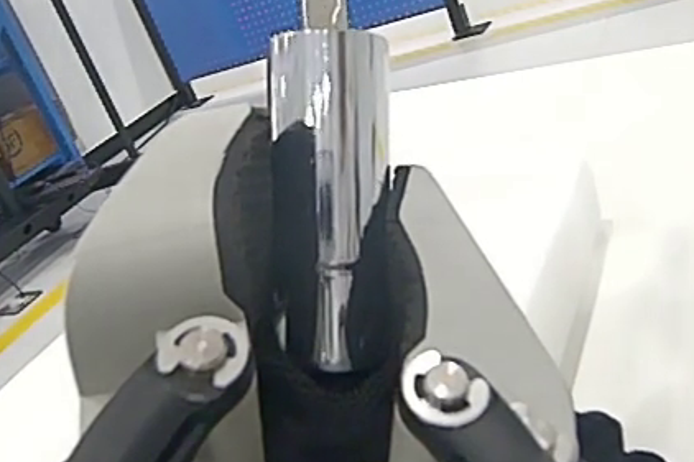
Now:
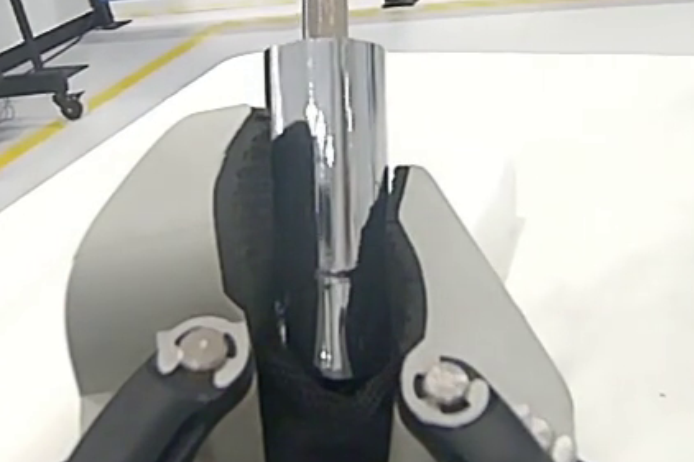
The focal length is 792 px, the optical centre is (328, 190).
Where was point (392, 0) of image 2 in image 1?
[461, 32]
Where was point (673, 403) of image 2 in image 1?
out of view
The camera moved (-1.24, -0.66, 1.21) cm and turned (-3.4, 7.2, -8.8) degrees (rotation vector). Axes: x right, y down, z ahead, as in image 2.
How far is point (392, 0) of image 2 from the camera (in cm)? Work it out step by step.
Match in image 1: (461, 32)
Lens distortion: small
With the camera's turn undone = (461, 32) rotated by (3.4, -7.2, 8.8) degrees = (388, 0)
Parallax in x = 388 − 392 = -4 px, too small to triangulate
Estimated depth ≈ 334.0 cm
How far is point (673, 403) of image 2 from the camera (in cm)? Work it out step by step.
Match in image 1: out of view, so can't triangulate
Estimated depth ≈ 29.3 cm
